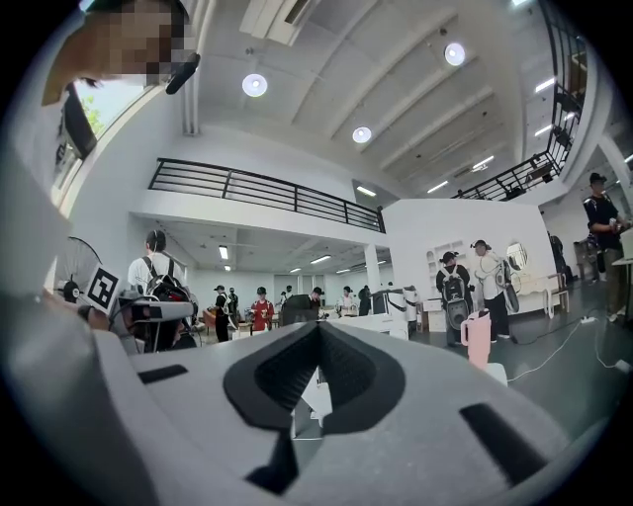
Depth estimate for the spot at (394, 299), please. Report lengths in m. 2.92 m
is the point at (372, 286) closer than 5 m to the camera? Yes
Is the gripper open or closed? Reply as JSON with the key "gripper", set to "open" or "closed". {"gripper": "closed"}
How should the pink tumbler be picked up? Grip it gently by its handle or around its body and keep it upright in case there is liquid inside.
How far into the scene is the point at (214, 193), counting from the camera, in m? 2.57 m
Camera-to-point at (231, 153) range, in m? 2.96 m
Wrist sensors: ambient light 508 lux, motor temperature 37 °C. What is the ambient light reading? 508 lux
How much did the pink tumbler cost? I can't tell its price from the photo.
